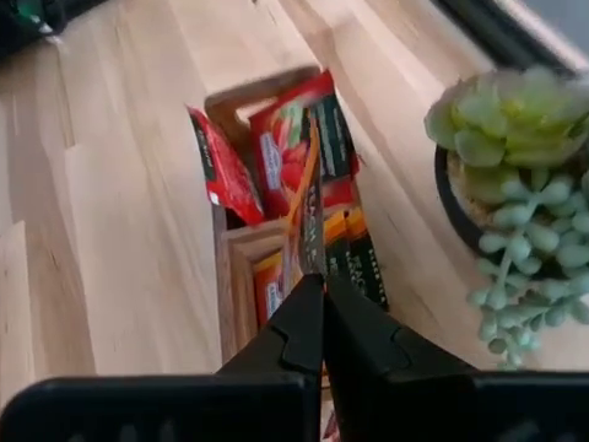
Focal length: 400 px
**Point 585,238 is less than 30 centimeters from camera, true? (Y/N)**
Y.

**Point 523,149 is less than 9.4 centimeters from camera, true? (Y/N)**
N.

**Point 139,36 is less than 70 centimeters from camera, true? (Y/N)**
Y.

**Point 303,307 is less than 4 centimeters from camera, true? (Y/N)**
N.

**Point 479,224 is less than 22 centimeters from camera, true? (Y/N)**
Y.

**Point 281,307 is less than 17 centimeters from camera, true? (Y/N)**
Y.

